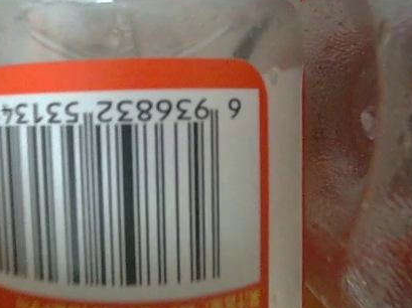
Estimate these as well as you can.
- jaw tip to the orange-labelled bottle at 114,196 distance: 55 mm
